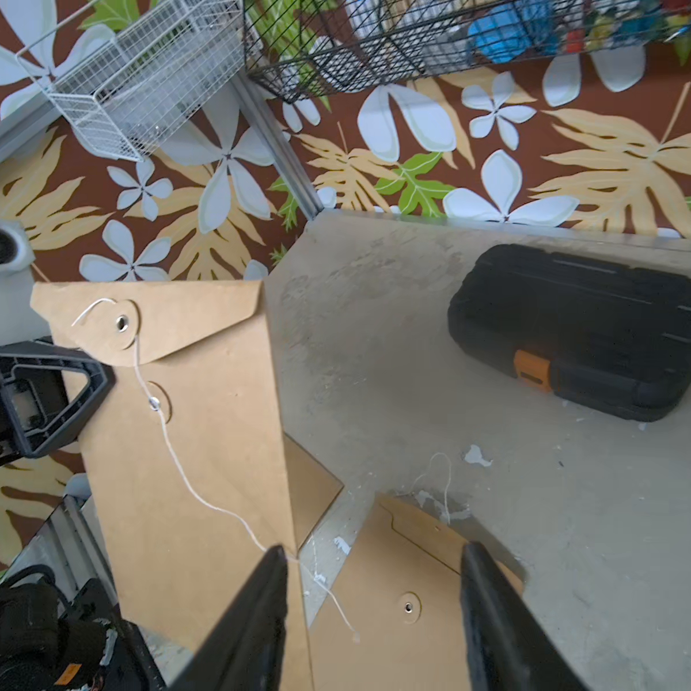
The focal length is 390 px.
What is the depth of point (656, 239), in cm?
51.1
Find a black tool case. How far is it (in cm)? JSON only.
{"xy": [594, 329], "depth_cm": 38.9}
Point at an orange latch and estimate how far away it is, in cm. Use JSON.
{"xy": [532, 368], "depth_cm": 41.0}
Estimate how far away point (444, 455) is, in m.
0.46
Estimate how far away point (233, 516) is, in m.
0.21
